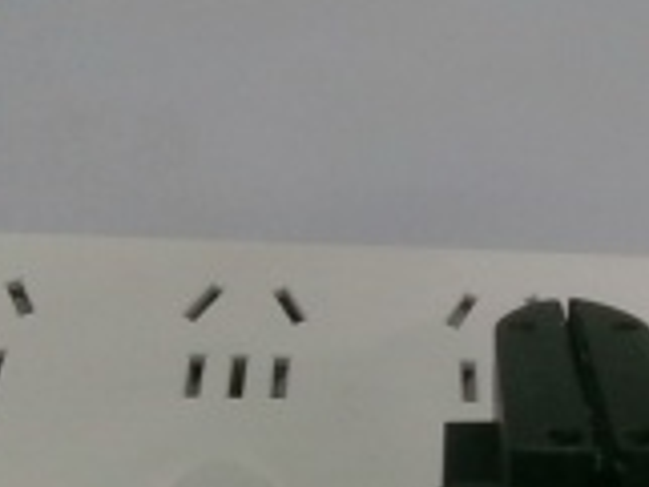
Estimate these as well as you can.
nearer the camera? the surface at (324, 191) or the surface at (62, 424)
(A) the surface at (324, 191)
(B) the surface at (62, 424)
B
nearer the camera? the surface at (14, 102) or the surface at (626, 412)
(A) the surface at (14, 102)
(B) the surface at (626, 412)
B
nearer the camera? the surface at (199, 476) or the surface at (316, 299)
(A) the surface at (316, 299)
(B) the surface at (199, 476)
B
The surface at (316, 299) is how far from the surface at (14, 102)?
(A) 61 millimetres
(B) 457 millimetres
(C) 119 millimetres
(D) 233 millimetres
C
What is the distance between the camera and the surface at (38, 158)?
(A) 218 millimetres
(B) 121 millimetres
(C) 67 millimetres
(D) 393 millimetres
A
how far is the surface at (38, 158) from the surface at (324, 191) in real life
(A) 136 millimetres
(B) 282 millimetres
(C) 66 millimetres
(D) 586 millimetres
C
